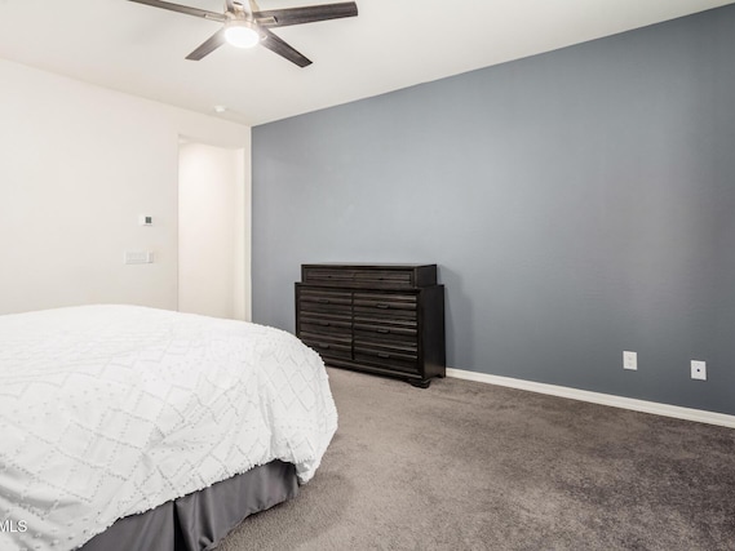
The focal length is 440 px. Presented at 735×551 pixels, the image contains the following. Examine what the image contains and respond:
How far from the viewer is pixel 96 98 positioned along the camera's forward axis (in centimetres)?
370

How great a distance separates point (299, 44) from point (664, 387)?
3.35 m

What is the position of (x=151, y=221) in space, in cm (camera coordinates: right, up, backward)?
(-209, 52, -412)

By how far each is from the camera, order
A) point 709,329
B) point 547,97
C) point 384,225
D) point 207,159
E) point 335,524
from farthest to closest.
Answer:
1. point 207,159
2. point 384,225
3. point 547,97
4. point 709,329
5. point 335,524

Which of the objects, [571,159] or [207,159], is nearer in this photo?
[571,159]

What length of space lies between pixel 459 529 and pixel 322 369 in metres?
0.89

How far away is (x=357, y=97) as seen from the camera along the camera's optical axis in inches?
163

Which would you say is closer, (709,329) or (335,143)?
(709,329)

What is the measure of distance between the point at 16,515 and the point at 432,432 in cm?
200

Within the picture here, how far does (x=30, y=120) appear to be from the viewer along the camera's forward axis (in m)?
3.31

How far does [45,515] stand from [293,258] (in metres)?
3.82

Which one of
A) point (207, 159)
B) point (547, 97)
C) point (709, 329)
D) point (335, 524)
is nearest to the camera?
point (335, 524)

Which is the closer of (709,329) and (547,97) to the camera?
(709,329)

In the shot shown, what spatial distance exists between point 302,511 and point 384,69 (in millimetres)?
3154

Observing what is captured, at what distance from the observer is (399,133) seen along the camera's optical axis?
13.0 feet

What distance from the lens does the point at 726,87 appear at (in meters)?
2.70

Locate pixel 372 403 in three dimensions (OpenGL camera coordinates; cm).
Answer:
(3, -89, -304)

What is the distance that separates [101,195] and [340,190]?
7.13 ft

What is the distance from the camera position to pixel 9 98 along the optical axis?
3.21 metres

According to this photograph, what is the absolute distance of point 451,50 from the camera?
3202 mm

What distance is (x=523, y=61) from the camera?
11.0 feet

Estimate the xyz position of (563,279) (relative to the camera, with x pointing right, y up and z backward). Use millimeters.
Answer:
(1418, -27, -3230)

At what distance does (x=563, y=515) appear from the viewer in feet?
5.79
